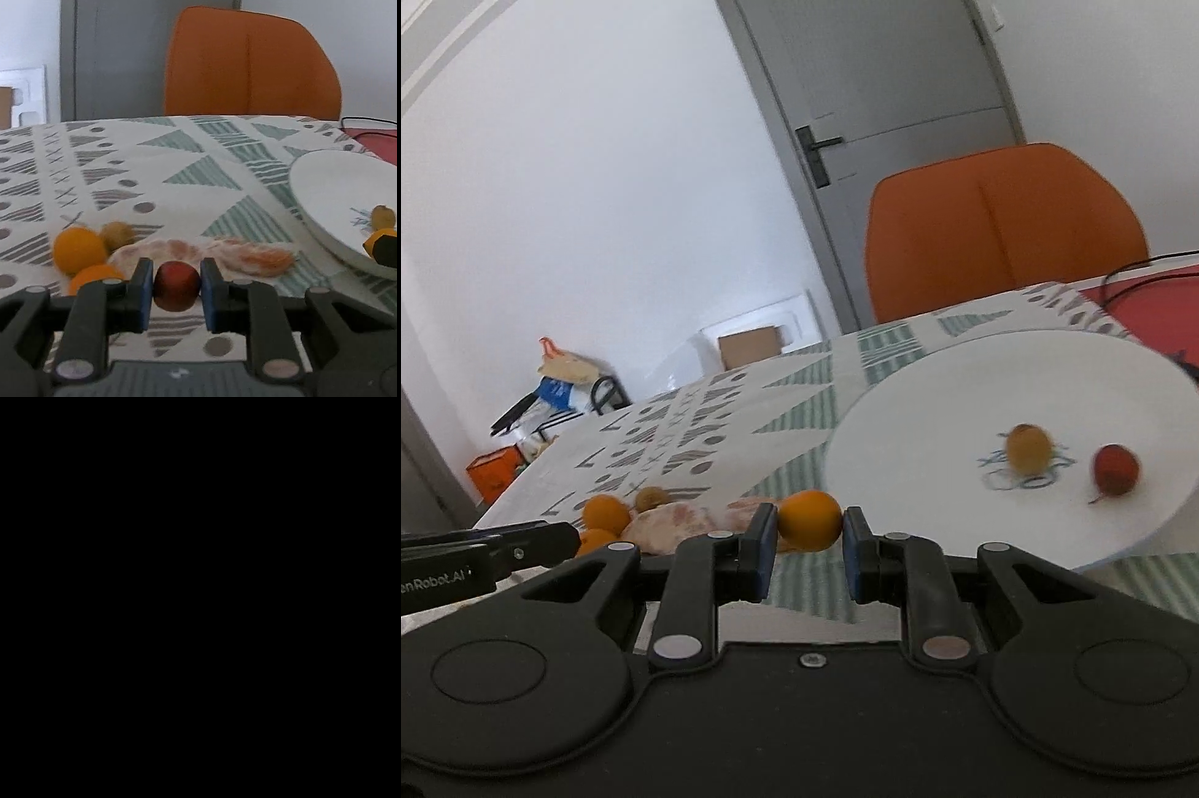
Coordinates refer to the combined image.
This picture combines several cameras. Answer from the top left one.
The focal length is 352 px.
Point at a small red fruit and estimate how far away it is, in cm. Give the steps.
Pixel: (176, 286)
Edges: (177, 261), (177, 312)
Span in the image = 312 - 261 = 51 px
True span ~ 2.0 cm
Distance = focal length * true span / span in the image = 352 * 2.0 / 51 = 13.8 cm
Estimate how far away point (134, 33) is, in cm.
154.1
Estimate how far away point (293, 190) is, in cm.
30.0
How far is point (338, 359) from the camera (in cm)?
5.9
